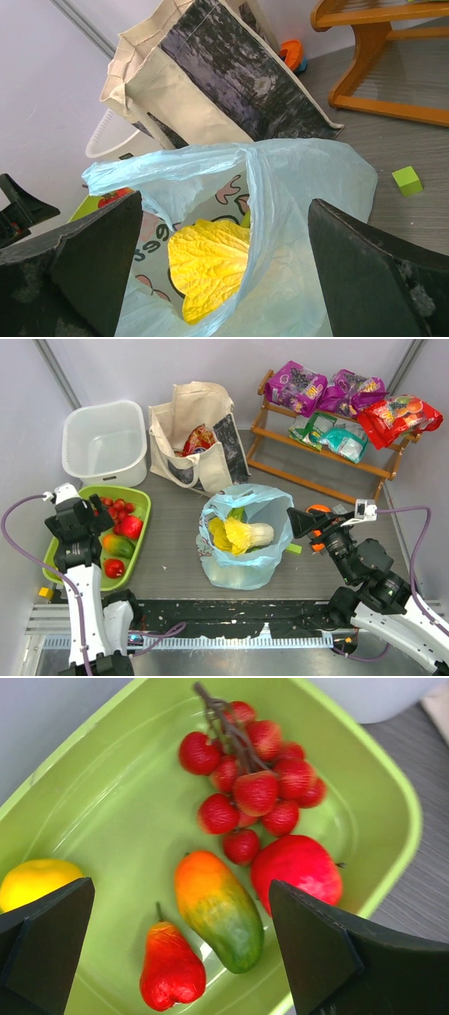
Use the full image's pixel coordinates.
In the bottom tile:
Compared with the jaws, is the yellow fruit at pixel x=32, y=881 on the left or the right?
I'd say left.

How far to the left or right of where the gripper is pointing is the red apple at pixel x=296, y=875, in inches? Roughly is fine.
Just about 4 in right.

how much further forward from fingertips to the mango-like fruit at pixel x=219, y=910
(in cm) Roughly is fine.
Looks like 5 cm.

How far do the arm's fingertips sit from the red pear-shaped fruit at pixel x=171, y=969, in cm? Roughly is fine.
About 14 cm from the red pear-shaped fruit at pixel x=171, y=969.

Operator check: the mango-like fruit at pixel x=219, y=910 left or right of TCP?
I'd say right.

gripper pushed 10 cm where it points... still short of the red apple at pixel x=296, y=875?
Nope.

